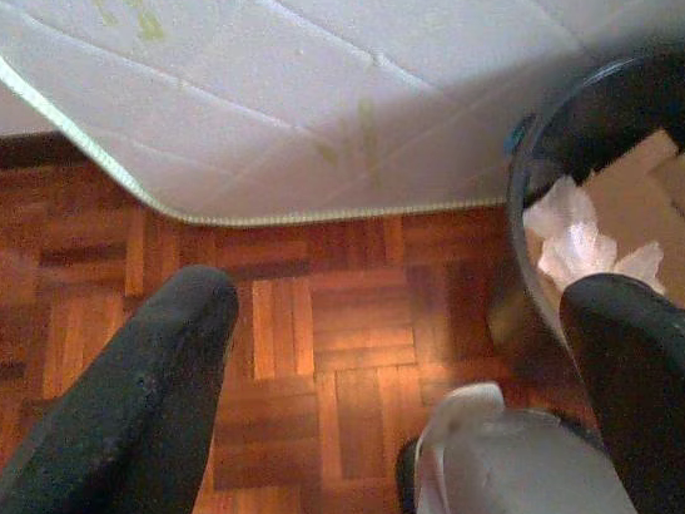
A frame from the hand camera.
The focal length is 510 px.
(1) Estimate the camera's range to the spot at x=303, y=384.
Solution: 0.601 metres
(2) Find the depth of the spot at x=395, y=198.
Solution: 0.617 metres
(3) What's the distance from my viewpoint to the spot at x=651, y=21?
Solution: 0.378 metres
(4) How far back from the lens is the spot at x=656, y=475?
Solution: 0.070 metres
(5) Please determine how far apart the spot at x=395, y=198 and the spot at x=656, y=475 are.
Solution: 0.558 metres
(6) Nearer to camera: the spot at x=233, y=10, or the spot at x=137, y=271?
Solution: the spot at x=233, y=10
